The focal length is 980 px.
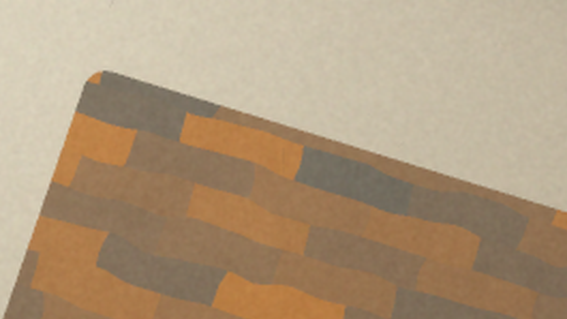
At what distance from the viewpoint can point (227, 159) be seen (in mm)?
465

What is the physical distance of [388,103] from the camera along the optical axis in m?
0.476

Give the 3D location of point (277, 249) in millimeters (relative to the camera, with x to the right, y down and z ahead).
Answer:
(-3, 42, 457)

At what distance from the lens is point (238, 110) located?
47.3 centimetres

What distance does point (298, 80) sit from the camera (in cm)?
47.7

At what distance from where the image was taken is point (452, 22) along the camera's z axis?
48.7 centimetres

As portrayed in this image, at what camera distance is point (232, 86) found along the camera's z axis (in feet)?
1.559

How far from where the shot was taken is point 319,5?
0.486m

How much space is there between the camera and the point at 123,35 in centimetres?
47.9

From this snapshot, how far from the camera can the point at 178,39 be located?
0.479 meters

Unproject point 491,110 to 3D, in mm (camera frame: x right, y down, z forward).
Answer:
(101, -24, 478)
